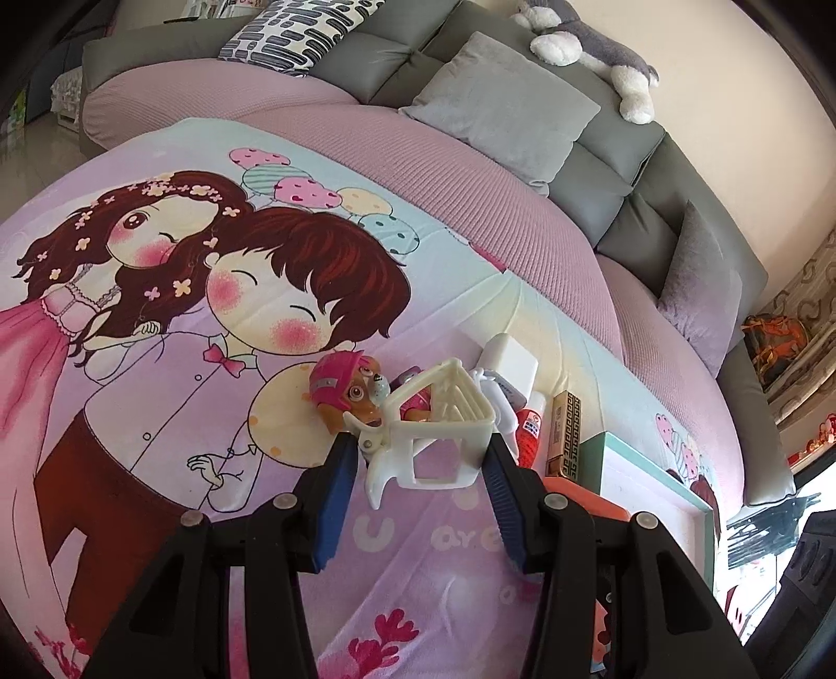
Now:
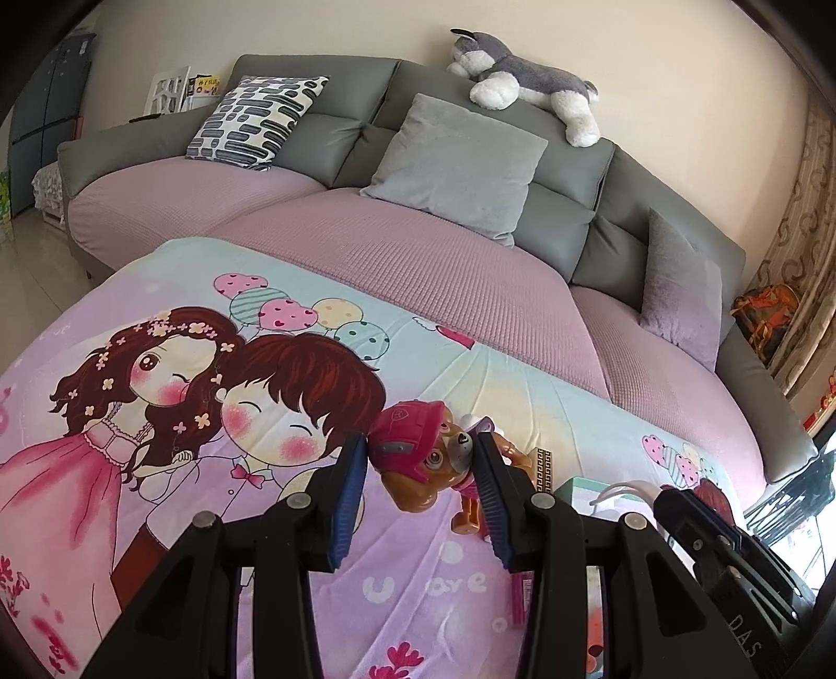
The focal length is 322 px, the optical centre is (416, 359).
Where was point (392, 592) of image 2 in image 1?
[390, 538]
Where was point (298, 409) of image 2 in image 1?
[304, 287]
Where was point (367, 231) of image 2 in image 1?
[403, 142]
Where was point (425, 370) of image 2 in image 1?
[455, 279]
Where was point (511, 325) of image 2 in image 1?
[542, 265]
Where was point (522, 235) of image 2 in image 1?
[556, 190]
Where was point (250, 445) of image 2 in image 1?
[234, 322]
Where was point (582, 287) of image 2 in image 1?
[606, 256]
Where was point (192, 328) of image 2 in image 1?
[194, 190]
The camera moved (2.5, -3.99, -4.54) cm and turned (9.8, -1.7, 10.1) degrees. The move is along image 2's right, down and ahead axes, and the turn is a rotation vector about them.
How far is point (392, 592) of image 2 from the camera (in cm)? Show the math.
Same point in image 1: (390, 538)
Lens distortion: too large to triangulate
Depth by eye ≈ 17.1 cm
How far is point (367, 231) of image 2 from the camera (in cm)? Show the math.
Same point in image 1: (403, 142)
Lens distortion: too large to triangulate
Depth by eye ≈ 56.7 cm
